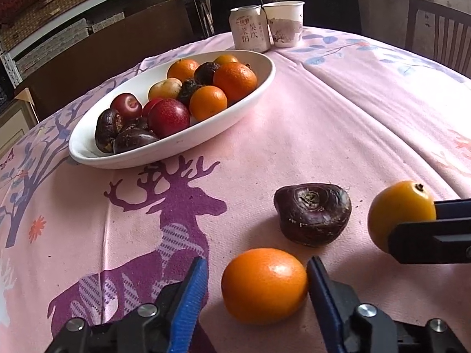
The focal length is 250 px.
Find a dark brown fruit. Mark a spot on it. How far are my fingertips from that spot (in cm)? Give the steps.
Where the fingertips would meet: pixel (255, 266), depth ≈ 13.1 cm
Dark brown fruit: pixel (312, 211), depth ≈ 13.1 cm
Ahead = object depth − fingertip depth = 13.1 − 13.1 = 0.0 cm
Right of the fingertips ≈ 3.0 cm
Down from the fingertips ≈ -2.9 cm
Straight-line distance = √(ahead² + right² + down²) = √(0.0² + 3.0² + (-2.9)²) = 4.2 cm
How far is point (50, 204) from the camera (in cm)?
20.7
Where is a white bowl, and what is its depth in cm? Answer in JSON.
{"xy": [258, 60], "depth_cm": 27.7}
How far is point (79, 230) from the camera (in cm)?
17.6
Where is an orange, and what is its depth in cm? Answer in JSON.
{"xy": [264, 281], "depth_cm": 10.0}
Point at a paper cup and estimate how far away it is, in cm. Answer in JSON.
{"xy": [283, 14], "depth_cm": 33.2}
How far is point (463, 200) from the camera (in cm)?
10.0
